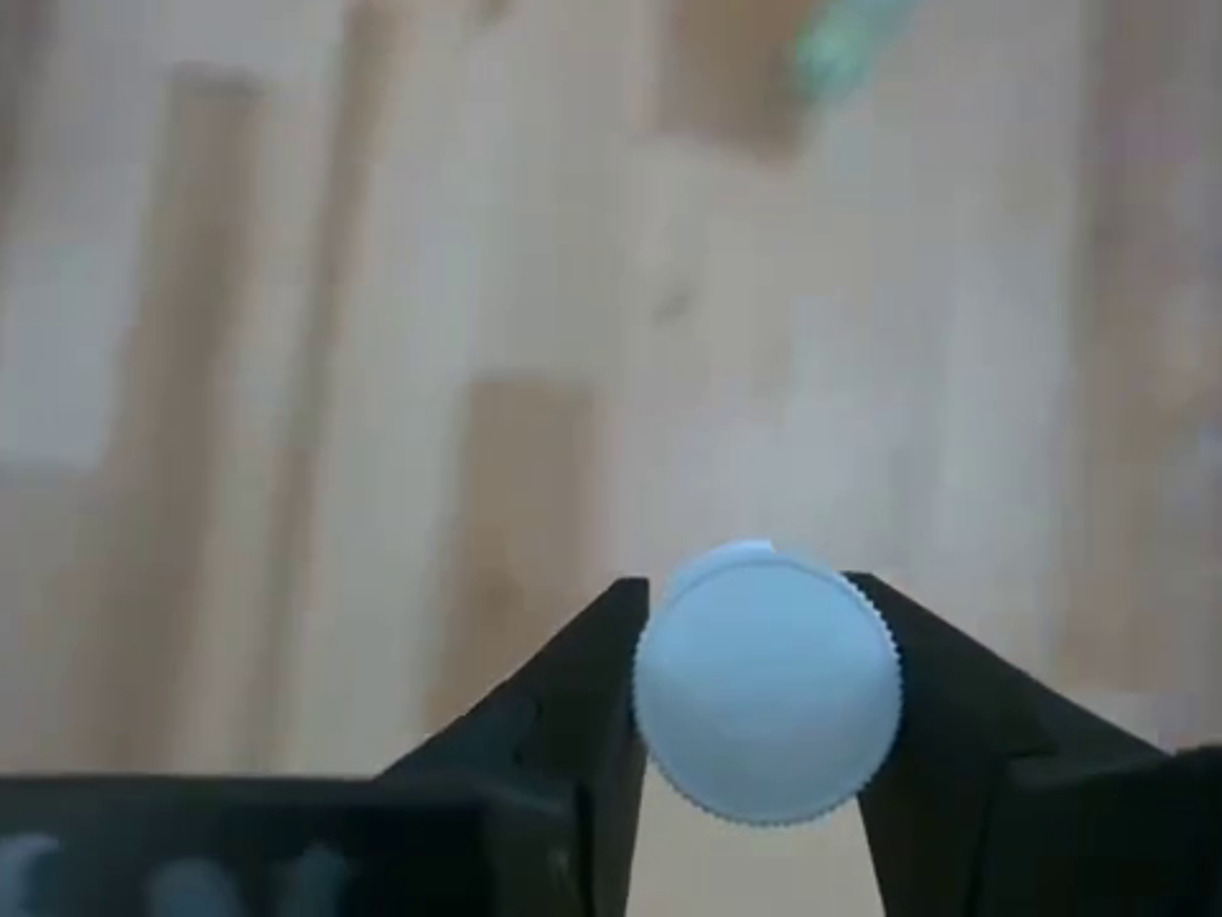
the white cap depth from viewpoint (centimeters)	8.1
